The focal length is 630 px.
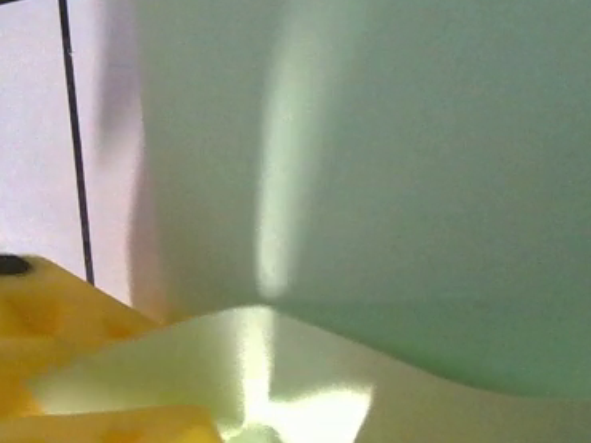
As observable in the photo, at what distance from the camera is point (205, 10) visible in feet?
0.323

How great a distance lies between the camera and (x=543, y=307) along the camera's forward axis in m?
0.064

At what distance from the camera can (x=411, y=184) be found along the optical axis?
7.4 centimetres

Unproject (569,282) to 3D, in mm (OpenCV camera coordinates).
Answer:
(27, 6, 61)

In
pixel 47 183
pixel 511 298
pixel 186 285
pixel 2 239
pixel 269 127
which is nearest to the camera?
pixel 511 298

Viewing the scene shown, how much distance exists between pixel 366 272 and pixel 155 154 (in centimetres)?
5.2

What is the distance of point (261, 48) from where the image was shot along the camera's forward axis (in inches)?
3.55

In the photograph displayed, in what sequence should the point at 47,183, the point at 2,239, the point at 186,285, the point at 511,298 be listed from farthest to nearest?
the point at 2,239 > the point at 47,183 > the point at 186,285 > the point at 511,298

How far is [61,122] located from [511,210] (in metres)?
0.109

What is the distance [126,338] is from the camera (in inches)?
4.08

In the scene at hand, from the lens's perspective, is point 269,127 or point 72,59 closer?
point 269,127

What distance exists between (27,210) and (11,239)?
18 mm

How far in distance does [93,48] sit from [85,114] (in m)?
0.014

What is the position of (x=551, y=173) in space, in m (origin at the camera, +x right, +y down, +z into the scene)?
(0.025, -0.005, 0.061)

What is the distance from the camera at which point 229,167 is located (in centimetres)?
10.0

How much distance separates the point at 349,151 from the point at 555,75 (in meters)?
0.028

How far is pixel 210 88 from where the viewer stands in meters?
0.100

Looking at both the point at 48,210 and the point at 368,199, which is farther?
the point at 48,210

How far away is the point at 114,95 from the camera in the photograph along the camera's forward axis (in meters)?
0.123

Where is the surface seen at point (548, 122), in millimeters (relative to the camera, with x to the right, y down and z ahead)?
(24, -9, 61)

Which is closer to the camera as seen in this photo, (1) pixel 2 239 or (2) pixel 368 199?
(2) pixel 368 199

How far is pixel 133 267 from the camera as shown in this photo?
0.423 ft

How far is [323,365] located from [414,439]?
0.056 feet
